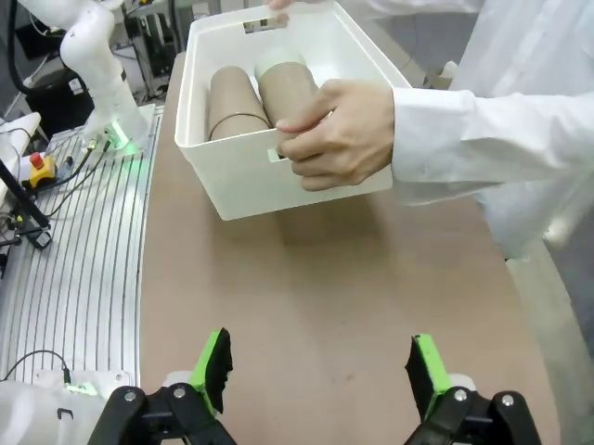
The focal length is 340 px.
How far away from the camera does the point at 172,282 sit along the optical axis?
49.0 centimetres

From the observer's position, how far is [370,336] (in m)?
0.44

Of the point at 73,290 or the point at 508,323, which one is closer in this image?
the point at 508,323

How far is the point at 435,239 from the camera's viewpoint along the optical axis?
0.53 metres

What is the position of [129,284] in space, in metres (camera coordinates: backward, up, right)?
(-0.637, -0.110, -0.356)

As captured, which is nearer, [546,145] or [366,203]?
[546,145]

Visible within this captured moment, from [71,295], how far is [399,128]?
730mm

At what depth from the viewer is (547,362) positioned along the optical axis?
121.0 cm

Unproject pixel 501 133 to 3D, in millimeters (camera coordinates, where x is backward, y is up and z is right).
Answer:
(-268, 94, 196)

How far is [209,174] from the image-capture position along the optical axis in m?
0.34

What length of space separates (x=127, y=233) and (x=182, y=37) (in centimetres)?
216.3

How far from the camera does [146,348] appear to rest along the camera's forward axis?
1.414 feet

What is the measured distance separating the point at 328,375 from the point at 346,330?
2.70 inches

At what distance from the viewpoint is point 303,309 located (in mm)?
466

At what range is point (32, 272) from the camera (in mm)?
642

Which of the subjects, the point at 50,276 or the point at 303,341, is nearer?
the point at 303,341

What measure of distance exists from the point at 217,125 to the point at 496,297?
489 mm

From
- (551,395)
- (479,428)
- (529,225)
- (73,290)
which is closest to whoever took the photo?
(479,428)

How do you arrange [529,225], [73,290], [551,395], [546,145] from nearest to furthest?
1. [546,145]
2. [551,395]
3. [529,225]
4. [73,290]

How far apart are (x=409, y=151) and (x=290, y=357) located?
0.990 ft

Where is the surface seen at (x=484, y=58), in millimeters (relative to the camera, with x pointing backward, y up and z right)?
(-494, 324, 350)

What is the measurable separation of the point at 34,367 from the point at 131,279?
1.055 feet

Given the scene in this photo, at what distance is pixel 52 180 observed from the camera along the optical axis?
79.2cm
